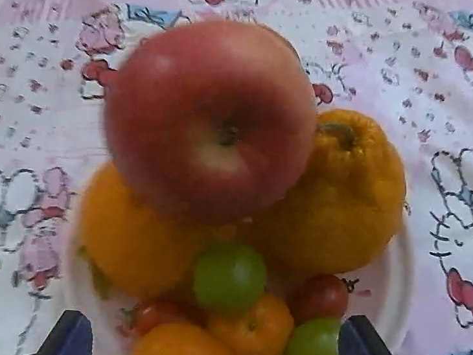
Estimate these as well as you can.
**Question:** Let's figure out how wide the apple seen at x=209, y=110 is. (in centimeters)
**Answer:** ~7.3 centimeters

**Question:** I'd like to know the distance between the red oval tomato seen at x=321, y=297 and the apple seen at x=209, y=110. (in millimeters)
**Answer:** ~121 millimeters

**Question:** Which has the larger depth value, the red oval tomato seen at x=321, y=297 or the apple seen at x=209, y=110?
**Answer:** the red oval tomato

